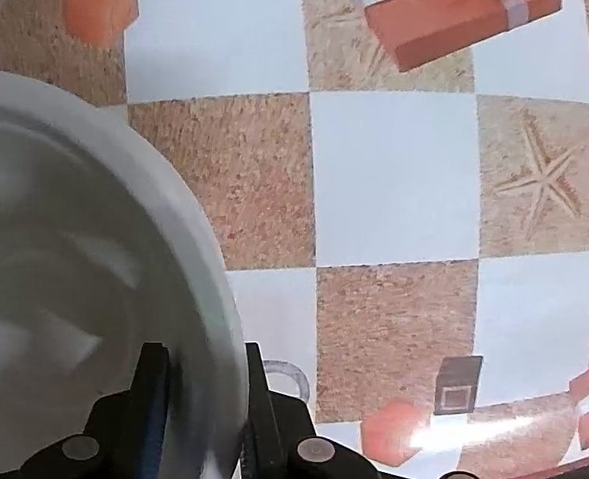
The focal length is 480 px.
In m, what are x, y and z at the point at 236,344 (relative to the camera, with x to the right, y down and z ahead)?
(-0.012, 0.022, 0.099)

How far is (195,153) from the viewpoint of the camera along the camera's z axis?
0.18 meters

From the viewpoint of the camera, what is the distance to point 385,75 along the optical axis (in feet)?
0.58

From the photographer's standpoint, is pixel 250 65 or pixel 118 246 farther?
pixel 250 65

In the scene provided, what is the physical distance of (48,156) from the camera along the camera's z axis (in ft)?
0.34

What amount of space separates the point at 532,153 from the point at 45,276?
0.20 meters

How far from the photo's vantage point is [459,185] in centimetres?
18.6

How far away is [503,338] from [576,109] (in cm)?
10.8

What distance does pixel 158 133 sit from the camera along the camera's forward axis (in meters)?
0.17

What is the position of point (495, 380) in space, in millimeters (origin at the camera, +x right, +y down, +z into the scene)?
(97, 65, 203)

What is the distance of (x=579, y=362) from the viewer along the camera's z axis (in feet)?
0.67

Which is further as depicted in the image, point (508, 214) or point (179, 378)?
point (508, 214)

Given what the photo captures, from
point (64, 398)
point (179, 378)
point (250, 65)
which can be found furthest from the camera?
point (250, 65)

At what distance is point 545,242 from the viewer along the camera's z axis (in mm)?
193

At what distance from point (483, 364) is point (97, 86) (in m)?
0.20

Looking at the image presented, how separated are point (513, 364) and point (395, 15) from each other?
0.529 ft

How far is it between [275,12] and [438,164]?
0.09 meters

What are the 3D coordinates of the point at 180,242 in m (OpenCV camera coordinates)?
(-0.023, 0.001, 0.095)

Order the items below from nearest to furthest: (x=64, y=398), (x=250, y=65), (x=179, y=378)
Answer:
(x=179, y=378), (x=64, y=398), (x=250, y=65)

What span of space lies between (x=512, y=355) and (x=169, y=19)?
0.21m

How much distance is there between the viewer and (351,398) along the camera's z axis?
199 millimetres

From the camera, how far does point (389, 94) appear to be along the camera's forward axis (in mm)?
178

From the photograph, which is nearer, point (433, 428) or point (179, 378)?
point (179, 378)
